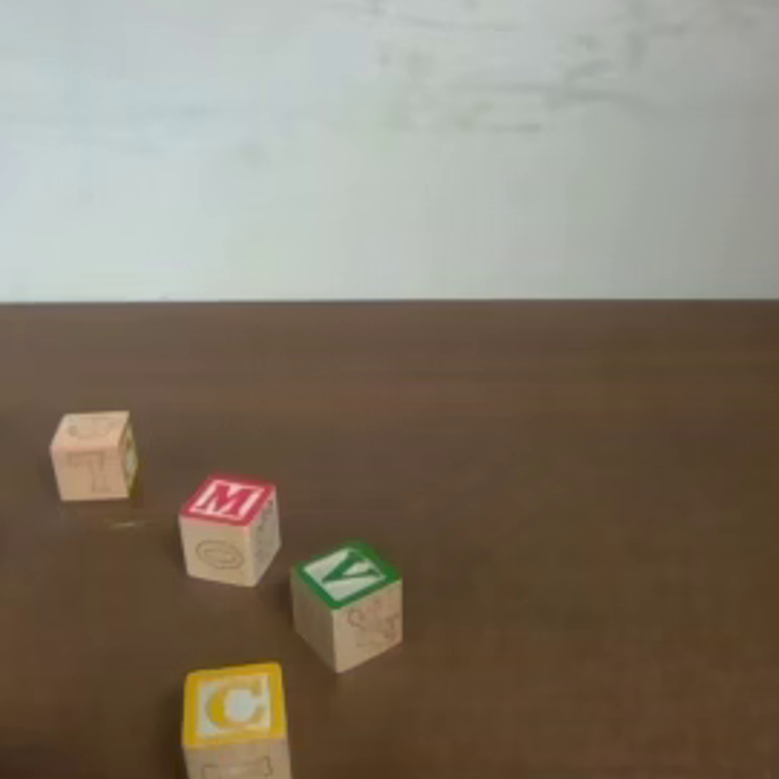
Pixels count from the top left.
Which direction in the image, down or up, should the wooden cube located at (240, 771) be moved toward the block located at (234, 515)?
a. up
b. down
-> a.
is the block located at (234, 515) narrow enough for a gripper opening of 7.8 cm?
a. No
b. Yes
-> b.
